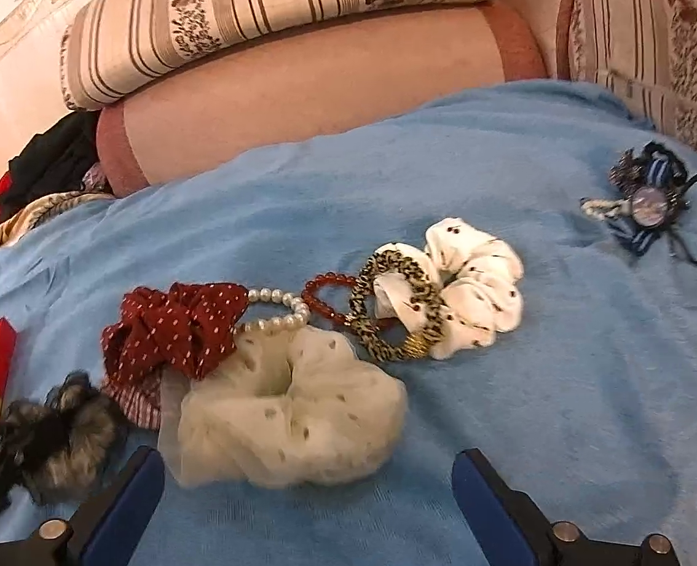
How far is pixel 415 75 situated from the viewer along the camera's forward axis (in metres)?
0.52

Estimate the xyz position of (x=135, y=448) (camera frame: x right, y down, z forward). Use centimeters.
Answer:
(-12.7, 9.6, 18.3)

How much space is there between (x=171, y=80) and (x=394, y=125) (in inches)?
14.28

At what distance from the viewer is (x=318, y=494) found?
149 mm

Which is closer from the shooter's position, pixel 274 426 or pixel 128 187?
pixel 274 426

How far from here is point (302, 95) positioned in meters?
0.53

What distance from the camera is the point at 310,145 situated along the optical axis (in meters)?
0.49

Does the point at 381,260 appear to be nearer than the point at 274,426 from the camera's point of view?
No

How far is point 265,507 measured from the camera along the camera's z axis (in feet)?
0.49

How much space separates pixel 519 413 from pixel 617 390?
0.189 ft

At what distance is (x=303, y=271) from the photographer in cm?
27.8

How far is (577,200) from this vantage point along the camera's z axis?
0.28 m

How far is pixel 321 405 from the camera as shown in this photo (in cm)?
14.2

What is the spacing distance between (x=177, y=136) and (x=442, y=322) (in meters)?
0.54

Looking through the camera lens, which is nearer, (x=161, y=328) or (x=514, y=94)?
(x=161, y=328)

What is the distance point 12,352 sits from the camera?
299mm

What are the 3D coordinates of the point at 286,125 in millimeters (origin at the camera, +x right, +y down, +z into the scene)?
(-90, -248, 547)

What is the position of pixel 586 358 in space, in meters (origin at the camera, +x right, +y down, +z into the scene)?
(0.130, 0.034, 0.172)

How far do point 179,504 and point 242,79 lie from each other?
564 millimetres

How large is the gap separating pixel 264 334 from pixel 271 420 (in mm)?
76

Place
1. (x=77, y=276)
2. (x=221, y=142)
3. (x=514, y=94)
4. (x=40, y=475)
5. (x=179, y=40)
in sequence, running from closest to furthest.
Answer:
(x=40, y=475), (x=77, y=276), (x=179, y=40), (x=514, y=94), (x=221, y=142)

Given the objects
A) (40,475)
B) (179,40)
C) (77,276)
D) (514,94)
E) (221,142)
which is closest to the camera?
(40,475)

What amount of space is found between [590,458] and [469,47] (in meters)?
0.59
